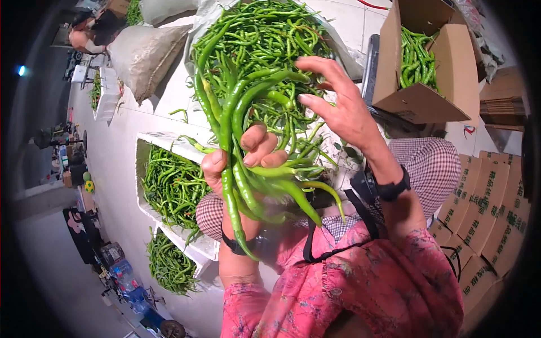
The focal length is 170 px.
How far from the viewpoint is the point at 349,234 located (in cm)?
32.6

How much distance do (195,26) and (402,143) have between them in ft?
3.18

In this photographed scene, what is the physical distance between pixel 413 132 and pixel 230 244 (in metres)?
0.72

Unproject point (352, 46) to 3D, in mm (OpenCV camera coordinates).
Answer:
(352, -496, 576)

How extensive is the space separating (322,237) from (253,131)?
0.30 metres

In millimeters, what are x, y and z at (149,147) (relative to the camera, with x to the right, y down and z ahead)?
(-656, -66, 758)

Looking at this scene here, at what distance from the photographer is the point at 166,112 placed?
0.88 meters

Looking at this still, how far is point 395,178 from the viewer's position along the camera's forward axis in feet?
0.70

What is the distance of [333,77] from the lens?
0.19m

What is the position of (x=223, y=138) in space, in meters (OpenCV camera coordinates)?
(-0.052, -0.023, 0.185)

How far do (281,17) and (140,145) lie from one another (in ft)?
2.82

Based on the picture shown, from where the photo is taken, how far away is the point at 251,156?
183 mm

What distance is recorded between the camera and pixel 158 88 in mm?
908

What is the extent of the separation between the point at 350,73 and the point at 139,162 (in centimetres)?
105.9

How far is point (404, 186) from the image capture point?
20.9 centimetres

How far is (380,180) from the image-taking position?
0.743 ft

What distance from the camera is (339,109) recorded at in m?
0.20
